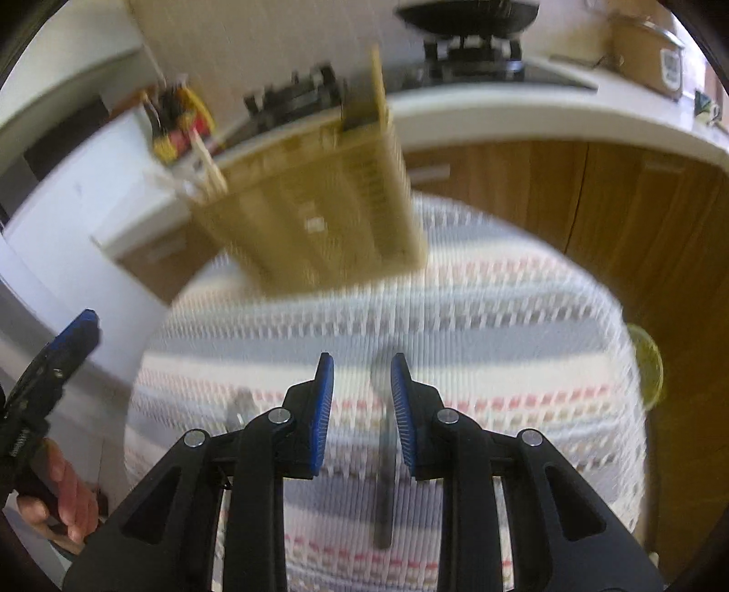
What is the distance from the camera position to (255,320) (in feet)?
0.971

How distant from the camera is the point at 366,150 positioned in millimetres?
162

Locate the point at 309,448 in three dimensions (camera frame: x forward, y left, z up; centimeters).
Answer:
(7.0, 1.5, -4.3)

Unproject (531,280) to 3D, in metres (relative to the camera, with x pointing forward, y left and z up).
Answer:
(0.216, -0.148, 0.014)

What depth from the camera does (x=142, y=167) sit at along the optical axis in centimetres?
57.0

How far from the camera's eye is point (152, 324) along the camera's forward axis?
24.06 inches

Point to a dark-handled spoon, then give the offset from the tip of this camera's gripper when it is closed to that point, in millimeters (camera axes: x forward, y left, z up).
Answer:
[383, 465], offset (46, -13, -85)

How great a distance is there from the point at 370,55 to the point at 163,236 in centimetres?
73.2

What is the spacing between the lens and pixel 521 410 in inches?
6.48

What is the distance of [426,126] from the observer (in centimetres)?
27.5

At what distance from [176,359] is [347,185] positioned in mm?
314

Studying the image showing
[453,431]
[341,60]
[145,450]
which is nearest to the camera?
[453,431]

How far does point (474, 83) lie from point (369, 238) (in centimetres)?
30.9

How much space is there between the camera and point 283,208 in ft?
0.650

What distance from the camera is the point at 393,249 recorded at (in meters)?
0.240

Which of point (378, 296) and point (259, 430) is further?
point (378, 296)

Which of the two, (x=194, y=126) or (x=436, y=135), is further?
(x=194, y=126)

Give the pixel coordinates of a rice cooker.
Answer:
[647,55]
